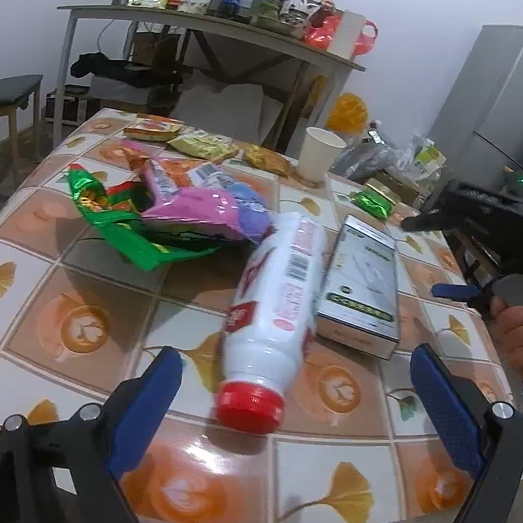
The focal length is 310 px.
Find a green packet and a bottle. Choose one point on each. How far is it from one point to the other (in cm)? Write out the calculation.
Green packet: at (127, 227), depth ≈ 19.1 cm
Bottle: at (269, 329), depth ≈ 18.5 cm
Offset across the image ≈ 12.2 cm
Depth offset = 19.1 - 18.5 = 0.6 cm
Total distance = sqrt(offset across the image^2 + depth offset^2) = sqrt(12.2^2 + 0.6^2) = 12.2 cm
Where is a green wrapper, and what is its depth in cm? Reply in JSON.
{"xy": [369, 200], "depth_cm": 53.8}
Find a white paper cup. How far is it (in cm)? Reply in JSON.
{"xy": [321, 146], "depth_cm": 48.8}
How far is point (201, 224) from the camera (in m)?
0.223
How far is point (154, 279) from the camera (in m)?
0.244
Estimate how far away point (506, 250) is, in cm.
21.4
